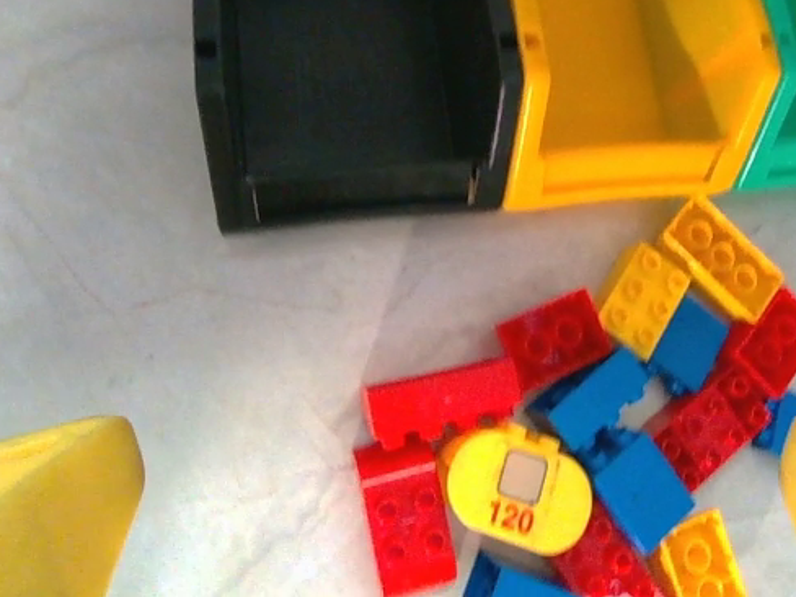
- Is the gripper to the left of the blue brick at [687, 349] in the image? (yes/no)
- yes
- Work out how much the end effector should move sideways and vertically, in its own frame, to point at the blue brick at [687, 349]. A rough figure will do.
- right by 11 cm / down by 12 cm
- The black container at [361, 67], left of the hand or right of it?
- left
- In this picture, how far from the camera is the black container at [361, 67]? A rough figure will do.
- 32 cm
